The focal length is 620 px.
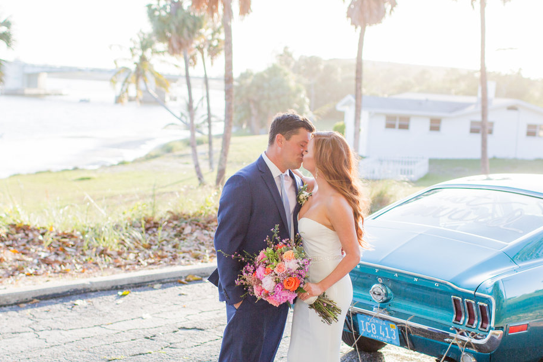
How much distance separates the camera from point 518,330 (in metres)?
3.68

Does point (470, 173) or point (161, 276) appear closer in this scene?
point (161, 276)

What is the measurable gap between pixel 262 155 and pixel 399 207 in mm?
2336

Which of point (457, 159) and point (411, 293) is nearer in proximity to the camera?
point (411, 293)

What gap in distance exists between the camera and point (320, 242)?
11.4 feet

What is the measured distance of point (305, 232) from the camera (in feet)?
11.4

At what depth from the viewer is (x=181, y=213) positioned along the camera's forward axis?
10365 mm

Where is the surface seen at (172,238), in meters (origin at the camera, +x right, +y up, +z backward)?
(-1.49, -0.88, -9.41)

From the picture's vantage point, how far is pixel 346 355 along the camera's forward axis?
17.3ft

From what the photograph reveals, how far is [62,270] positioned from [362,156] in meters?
32.5

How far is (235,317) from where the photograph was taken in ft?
11.0

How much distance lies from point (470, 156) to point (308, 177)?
40.4 m

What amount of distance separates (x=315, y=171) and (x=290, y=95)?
70.7m

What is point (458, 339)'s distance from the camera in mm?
3737

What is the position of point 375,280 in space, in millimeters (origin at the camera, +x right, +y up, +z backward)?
(727, -696, -4250)

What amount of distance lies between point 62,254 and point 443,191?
5118 millimetres

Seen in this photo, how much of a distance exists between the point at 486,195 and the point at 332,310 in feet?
7.50

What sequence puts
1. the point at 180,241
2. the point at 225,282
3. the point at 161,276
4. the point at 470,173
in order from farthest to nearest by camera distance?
the point at 470,173 → the point at 180,241 → the point at 161,276 → the point at 225,282

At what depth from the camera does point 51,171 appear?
49248mm

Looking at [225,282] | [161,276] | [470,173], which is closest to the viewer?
[225,282]

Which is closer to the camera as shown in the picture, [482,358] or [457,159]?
[482,358]

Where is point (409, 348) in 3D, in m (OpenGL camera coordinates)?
(0.94, -1.14, -4.09)

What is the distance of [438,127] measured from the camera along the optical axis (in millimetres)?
41688
